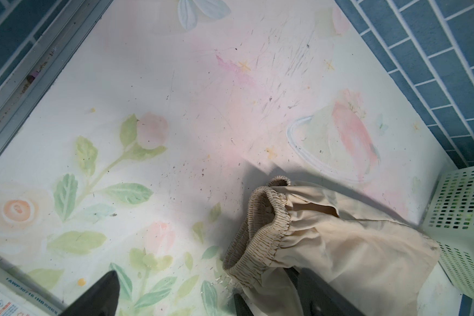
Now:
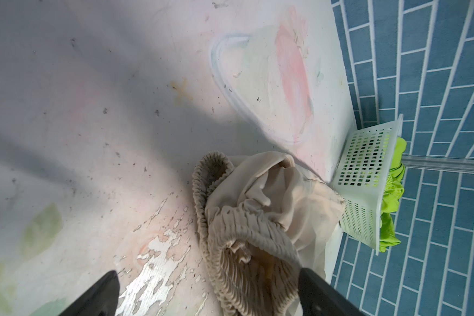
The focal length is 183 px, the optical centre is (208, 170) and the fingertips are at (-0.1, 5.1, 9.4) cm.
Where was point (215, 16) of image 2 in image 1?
[289, 112]
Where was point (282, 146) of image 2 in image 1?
[345, 183]
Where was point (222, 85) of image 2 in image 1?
[294, 146]
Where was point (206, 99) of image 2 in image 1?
[284, 155]
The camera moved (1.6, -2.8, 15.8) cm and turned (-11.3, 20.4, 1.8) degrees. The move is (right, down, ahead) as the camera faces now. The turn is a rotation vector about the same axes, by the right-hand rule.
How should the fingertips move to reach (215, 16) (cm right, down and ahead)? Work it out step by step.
In image 1: (289, 112)
Lens distortion: small
Without the rotation = (289, 112) rotated by (11.3, -20.4, -1.8) degrees = (220, 75)
Parallax in y = 75 - 16 = 59 px
Pixels from centre = 75 - 170 = -95 px
Depth = (focal length * move down - pixels from centre * move ahead) / parallax = (183 * (-2.8) - (-95) * 15.8) / 59 = (-512.4 - (-1501)) / 59 = 988.6 / 59 = 16.8 cm
Right of the camera ≈ 0.7 cm
Down from the camera ≈ -13.3 cm
From the fingertips = (right, down, depth) - fingertips = (0.7, -13.3, 16.8) - (-0.1, 5.1, 9.4) = (0.8, -18.4, 7.4) cm
Between the fingers? no
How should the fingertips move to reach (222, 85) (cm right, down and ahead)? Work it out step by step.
In image 1: (294, 146)
Lens distortion: small, but non-square pixels can throw off triangulation
Depth by eye ≈ 19.2 cm
Right of the camera ≈ 1.4 cm
Down from the camera ≈ -8.3 cm
From the fingertips = (right, down, depth) - fingertips = (1.4, -8.3, 19.2) - (-0.1, 5.1, 9.4) = (1.5, -13.4, 9.8) cm
Between the fingers? no
